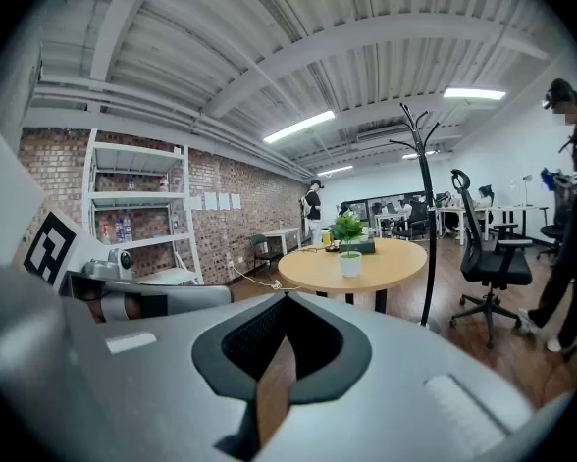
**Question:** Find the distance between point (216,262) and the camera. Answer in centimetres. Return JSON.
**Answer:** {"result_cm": 234}

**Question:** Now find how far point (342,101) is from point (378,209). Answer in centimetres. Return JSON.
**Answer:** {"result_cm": 381}

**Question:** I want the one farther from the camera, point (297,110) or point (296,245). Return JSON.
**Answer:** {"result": "point (296,245)"}

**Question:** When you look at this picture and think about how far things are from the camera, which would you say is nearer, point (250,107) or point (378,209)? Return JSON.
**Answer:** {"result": "point (250,107)"}

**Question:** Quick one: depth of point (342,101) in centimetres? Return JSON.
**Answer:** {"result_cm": 206}

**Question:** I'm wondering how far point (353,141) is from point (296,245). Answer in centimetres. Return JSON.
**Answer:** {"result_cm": 354}

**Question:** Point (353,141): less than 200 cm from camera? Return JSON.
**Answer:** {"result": false}

